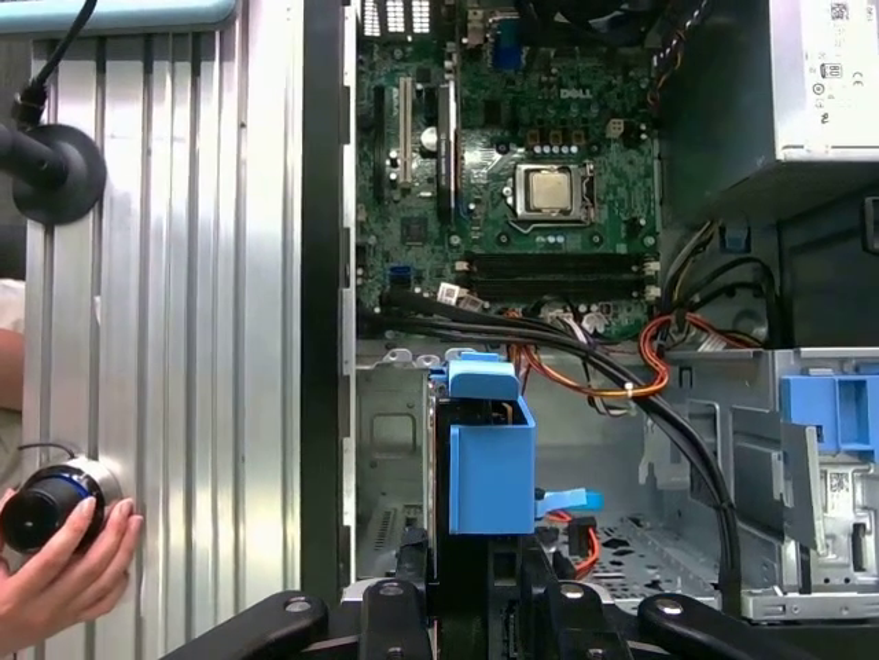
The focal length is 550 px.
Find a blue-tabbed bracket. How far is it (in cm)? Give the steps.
Position in the image: (838, 404)
Opposite edges: (829, 376), (829, 453)
Span in pixels = 453 - 376 = 77 px
Physical span ~ 4.0 cm
Distance = focal length * physical span / span in pixels = 550 * 4.0 / 77 = 28.6 cm
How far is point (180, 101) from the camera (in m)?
0.455
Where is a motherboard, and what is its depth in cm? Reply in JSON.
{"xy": [508, 164], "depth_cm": 44.0}
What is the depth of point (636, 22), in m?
0.372
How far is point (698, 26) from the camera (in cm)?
38.3
